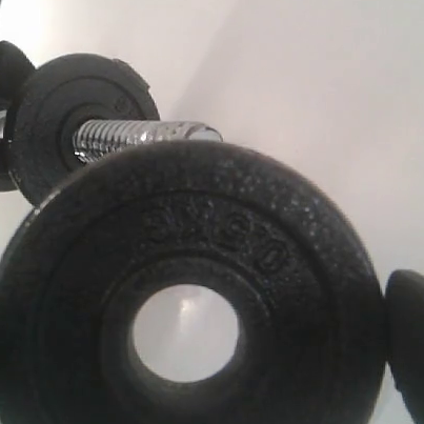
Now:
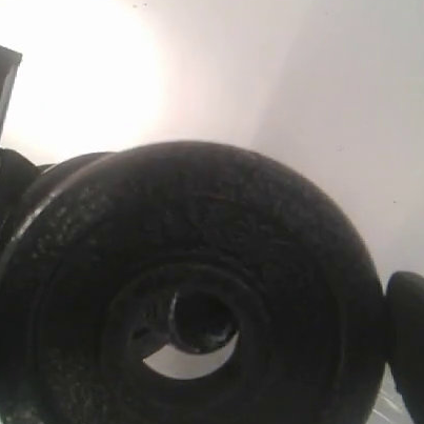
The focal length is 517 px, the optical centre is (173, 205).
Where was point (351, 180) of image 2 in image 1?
[260, 144]
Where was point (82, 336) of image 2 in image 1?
moved
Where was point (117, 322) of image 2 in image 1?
moved
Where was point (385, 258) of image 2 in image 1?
hidden
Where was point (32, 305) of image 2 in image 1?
moved
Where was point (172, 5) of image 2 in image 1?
out of view
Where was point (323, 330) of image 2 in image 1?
moved
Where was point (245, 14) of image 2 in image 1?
out of view
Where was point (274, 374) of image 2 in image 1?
moved
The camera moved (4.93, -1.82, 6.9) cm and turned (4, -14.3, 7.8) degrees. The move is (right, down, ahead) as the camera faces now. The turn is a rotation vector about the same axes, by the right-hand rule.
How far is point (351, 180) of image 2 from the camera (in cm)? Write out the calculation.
Same point in image 1: (260, 144)
Lens distortion: small
Corrected for the turn = (260, 144) rotated by (-4, 14.3, -7.8) degrees = (393, 156)
Shift in x = 393 − 351 = 42 px
Pixels from centre = 393 − 173 = 220 px
Depth = (focal length × move right − pixels from centre × move ahead) ÷ shift = (517 × 4.93 − 220 × 6.9) ÷ 42 = (2548.81 − 1518) ÷ 42 = 1030.81 ÷ 42 = 24.5 cm
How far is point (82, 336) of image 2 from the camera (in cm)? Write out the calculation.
Same point in image 1: it moved, so can't triangulate
Estimated depth ≈ 9.4 cm
